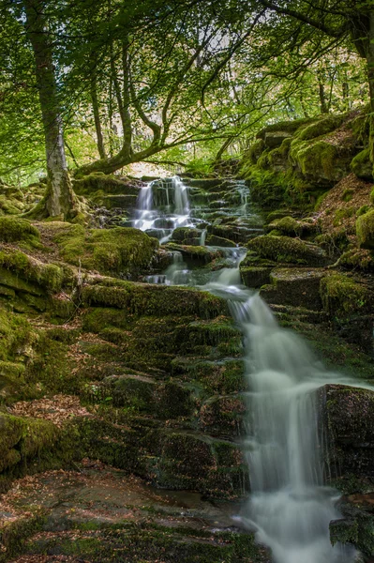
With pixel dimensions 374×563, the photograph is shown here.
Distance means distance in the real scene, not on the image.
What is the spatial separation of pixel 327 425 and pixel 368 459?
52cm

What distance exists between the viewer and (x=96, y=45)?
313 cm

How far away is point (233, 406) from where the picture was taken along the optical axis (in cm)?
455

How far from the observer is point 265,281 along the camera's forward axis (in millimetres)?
7801

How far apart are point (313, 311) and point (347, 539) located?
3.70 meters

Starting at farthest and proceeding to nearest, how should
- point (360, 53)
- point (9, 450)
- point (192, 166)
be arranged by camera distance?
point (192, 166) > point (360, 53) > point (9, 450)

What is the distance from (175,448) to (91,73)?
402 centimetres

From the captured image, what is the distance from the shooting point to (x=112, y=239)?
855 cm

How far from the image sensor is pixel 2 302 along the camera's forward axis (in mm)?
5492

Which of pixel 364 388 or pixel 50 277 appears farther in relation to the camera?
pixel 50 277

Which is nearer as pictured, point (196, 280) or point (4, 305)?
point (4, 305)

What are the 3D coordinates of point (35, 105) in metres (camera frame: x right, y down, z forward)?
(-2.02, -2.33, 4.90)

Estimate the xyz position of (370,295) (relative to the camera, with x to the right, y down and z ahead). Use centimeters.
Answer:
(304, 23, 611)

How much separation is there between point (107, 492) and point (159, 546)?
872mm

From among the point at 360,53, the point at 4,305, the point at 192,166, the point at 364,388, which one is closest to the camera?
the point at 364,388

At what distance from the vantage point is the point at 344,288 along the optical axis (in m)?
6.29

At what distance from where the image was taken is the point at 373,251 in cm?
707

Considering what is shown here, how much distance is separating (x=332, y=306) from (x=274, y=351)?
1.48 metres

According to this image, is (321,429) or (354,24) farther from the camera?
(354,24)

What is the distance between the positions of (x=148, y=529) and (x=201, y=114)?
6.17 metres

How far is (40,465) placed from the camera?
12.9 ft

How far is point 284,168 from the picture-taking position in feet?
44.4

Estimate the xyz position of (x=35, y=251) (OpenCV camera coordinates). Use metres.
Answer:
(-2.97, -0.58, 7.21)
